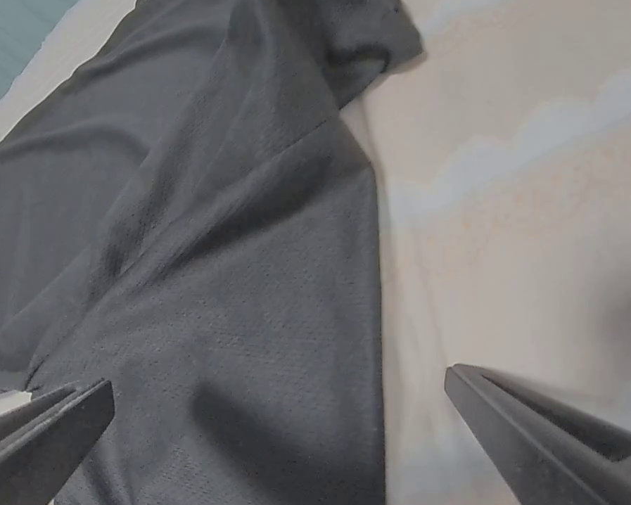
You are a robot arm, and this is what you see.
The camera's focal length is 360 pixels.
Taking point (6, 235) as the reference, how far behind it is point (15, 101) in depth?
Answer:
36.2 cm
Could you figure out which of point (548, 188) and point (214, 292) is farther away?
Answer:
Point (214, 292)
How far away does point (209, 264) sit from the point where this was shot?
Answer:
12.6 cm
From where this photo was taken, how far away is point (362, 216)?
Answer:
11.6 cm
